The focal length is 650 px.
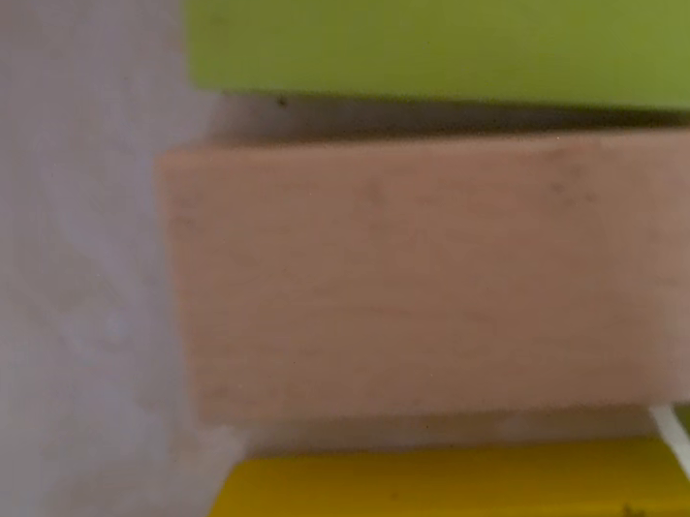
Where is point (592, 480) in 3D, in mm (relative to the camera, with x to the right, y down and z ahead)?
(31, 26, 78)

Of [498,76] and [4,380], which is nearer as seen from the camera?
[498,76]

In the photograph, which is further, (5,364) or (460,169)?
(5,364)

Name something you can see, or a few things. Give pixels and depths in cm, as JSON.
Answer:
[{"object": "tan block", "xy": [435, 274], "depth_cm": 7.0}]

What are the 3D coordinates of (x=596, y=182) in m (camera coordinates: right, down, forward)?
(0.027, -0.007, 0.065)

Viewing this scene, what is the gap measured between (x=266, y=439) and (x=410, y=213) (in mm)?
42

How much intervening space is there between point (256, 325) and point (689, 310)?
4.8 cm

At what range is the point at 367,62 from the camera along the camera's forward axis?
65 mm

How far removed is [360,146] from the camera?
0.227 feet

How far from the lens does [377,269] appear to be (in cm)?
7.1

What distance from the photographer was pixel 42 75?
8.6 cm

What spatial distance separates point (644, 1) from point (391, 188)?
30mm

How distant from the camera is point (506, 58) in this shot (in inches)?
2.48

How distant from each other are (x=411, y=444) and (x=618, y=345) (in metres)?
0.033

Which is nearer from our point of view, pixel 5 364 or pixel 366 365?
pixel 366 365

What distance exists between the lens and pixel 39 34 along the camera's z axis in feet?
0.278

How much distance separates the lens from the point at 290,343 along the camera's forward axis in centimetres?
7.5

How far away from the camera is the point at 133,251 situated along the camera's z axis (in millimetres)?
90
